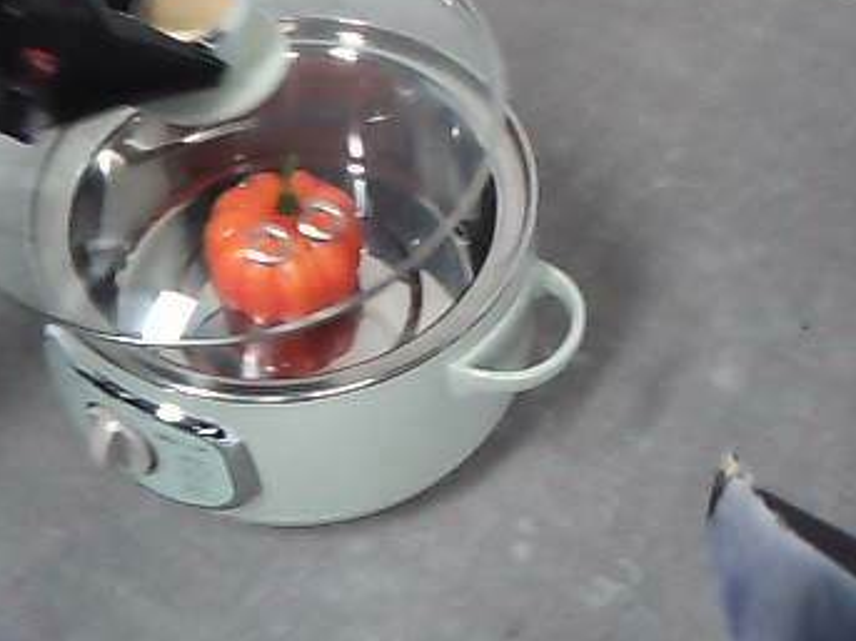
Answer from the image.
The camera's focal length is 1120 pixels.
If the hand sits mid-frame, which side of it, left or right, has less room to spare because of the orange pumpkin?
left
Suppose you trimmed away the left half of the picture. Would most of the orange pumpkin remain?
no
